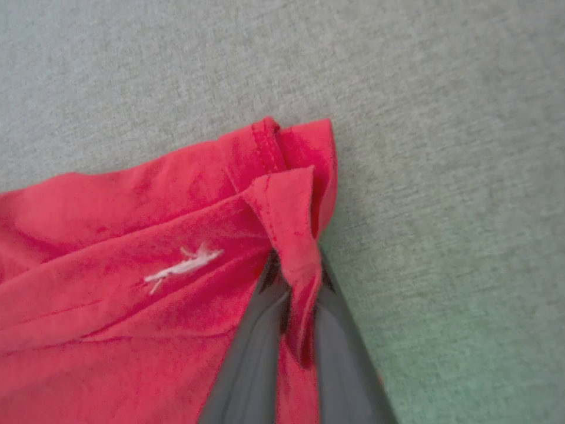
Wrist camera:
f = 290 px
Give me the range from the camera to the spot at (287, 36). Measure in inches. around 4.2 inches
Which is at a greater distance from the camera, the spot at (122, 138) or the spot at (402, 105)? the spot at (122, 138)
What's the depth to the spot at (315, 30), in inches? around 4.1 inches
What distance separates the spot at (461, 131) from the camera, in inches? around 3.4 inches
Along the viewing direction, how far away is the spot at (348, 209), in inches? around 3.7 inches
Quick check: how far is the spot at (287, 36) from the spot at (481, 307), in inches? around 4.4 inches
What's the distance from my viewpoint to the spot at (481, 307), in inches? around 3.3 inches
